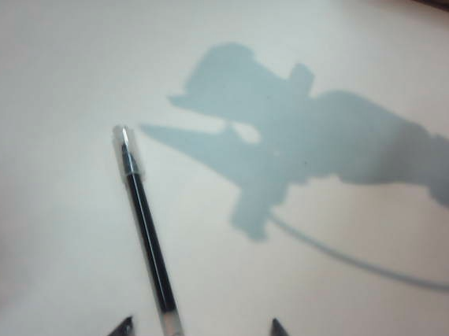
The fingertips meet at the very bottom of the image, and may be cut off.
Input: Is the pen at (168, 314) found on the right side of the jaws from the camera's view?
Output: no
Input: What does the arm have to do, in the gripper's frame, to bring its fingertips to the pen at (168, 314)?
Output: 2.3 cm to the left, 5.4 cm down, 5.4 cm forward
